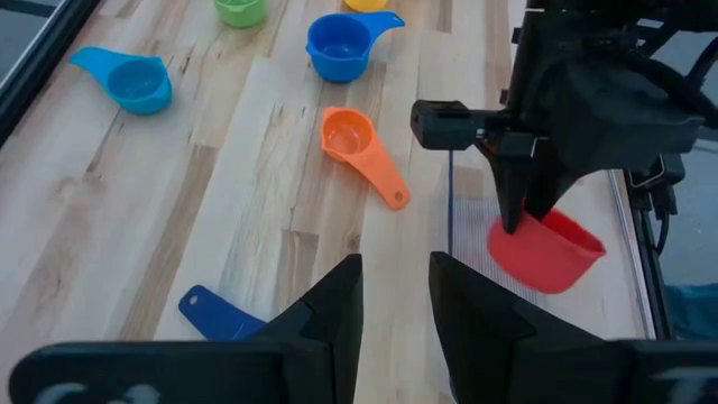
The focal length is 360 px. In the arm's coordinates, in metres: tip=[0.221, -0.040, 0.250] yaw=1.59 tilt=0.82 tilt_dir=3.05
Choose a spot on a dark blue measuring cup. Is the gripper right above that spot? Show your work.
Dark blue measuring cup: at (344, 33)
Spot straight below the gripper: (340, 348)
Offset right in the picture ≈ -0.008 m
Offset up in the picture ≈ 0.382 m
Picture right, in the arm's axes = (cos(yaw), sin(yaw)) = (cos(1.59), sin(1.59)) = (-0.019, 1.000)
Picture up, in the arm's axes = (-sin(yaw), cos(yaw)) = (-1.000, -0.019)
Move = offset right × picture right + offset up × picture up = -0.008 × (-0.019, 1.000) + 0.382 × (-1.000, -0.019) = (-0.382, -0.015) m
Target = tip + move = (0.221, -0.040) + (-0.382, -0.015) = (-0.161, -0.055) m
Distance to move = √((-0.382)² + (-0.015)²) = 0.382 m
Lined up (within 0.02 m)? 0.382 ≥ 0.02, so no
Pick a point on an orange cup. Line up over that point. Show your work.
Orange cup: at (352, 146)
Spot straight below the gripper: (340, 348)
Offset right in the picture ≈ 0.007 m
Offset up in the picture ≈ 0.217 m
Picture right, in the arm's axes = (cos(yaw), sin(yaw)) = (cos(1.59), sin(1.59)) = (-0.019, 1.000)
Picture up, in the arm's axes = (-sin(yaw), cos(yaw)) = (-1.000, -0.019)
Move = offset right × picture right + offset up × picture up = 0.007 × (-0.019, 1.000) + 0.217 × (-1.000, -0.019) = (-0.217, 0.003) m
Target = tip + move = (0.221, -0.040) + (-0.217, 0.003) = (0.004, -0.037) m
Distance to move = √((-0.217)² + 0.003²) = 0.217 m
Lined up to begin with (within 0.02 m)? 0.217 ≥ 0.02, so no
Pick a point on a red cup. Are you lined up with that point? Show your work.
Red cup: at (546, 254)
Spot straight below the gripper: (340, 348)
Offset right in the picture ≈ 0.147 m
Offset up in the picture ≈ 0.057 m
Picture right, in the arm's axes = (cos(yaw), sin(yaw)) = (cos(1.59), sin(1.59)) = (-0.019, 1.000)
Picture up, in the arm's axes = (-sin(yaw), cos(yaw)) = (-1.000, -0.019)
Move = offset right × picture right + offset up × picture up = 0.147 × (-0.019, 1.000) + 0.057 × (-1.000, -0.019) = (-0.060, 0.146) m
Target = tip + move = (0.221, -0.040) + (-0.060, 0.146) = (0.161, 0.106) m
Distance to move = √((-0.060)² + 0.146²) = 0.158 m
Lined up (within 0.02 m)? 0.158 ≥ 0.02, so no
